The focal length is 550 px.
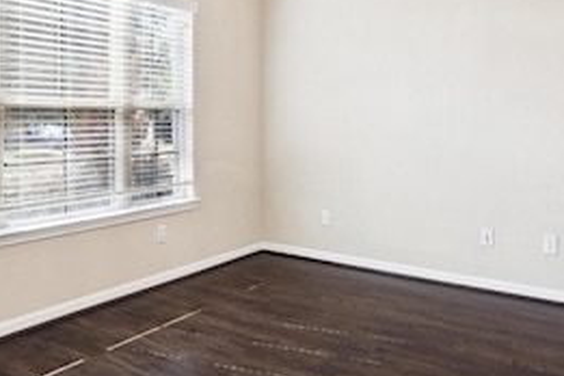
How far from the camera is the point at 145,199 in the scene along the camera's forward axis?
405cm

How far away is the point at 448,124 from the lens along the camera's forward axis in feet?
13.1

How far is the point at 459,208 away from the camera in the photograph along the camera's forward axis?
4025 mm

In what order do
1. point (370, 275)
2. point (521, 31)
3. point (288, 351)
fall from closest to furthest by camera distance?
point (288, 351)
point (521, 31)
point (370, 275)

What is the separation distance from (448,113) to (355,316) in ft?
5.33

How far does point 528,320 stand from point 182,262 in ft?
7.92

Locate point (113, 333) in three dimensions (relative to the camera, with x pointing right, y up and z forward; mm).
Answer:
(-964, -809, 3186)

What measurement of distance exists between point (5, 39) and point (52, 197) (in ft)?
3.18

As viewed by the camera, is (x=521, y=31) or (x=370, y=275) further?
(x=370, y=275)

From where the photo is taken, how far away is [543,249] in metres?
3.73

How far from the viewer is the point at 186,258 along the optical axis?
14.1 feet

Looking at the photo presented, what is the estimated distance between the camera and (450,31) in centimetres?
391

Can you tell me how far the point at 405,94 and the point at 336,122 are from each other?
0.65 metres

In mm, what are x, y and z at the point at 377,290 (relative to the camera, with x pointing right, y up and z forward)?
(671, -703, 3994)

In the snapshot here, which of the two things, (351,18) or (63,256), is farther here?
(351,18)

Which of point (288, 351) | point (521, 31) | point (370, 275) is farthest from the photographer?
point (370, 275)

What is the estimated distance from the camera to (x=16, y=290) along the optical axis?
3.14 metres

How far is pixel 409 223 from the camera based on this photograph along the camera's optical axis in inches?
168

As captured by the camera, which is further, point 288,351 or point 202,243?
point 202,243

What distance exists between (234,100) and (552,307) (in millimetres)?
2814

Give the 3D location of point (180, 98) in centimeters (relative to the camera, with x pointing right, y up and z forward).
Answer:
(-79, 72, 416)

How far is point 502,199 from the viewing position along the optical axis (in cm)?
384

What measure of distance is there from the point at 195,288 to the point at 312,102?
1.82 meters
